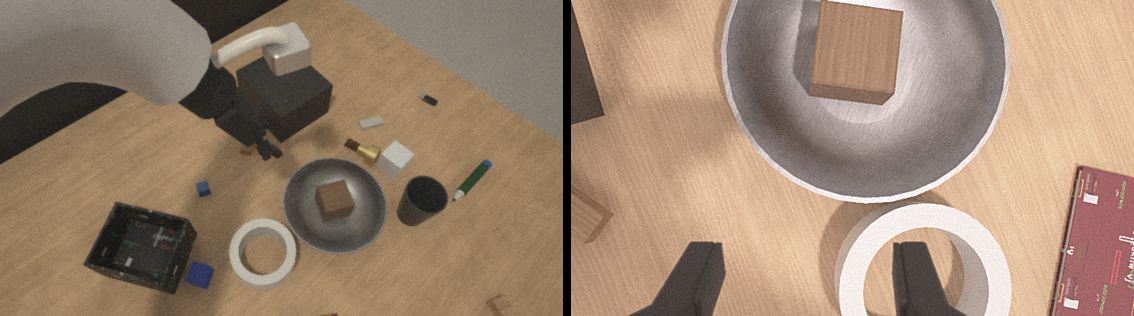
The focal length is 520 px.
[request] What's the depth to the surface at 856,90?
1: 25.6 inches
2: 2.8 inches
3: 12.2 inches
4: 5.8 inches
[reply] 3
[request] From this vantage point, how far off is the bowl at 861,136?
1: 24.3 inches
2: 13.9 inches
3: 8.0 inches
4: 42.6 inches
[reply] 2
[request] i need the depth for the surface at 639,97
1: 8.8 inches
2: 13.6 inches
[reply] 2
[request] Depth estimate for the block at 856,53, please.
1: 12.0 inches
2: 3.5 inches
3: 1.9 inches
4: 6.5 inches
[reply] 1
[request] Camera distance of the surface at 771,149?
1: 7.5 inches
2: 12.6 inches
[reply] 2
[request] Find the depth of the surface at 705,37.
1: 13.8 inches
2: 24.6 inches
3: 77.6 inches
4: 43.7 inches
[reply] 1
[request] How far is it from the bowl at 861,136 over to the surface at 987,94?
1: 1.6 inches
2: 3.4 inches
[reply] 2
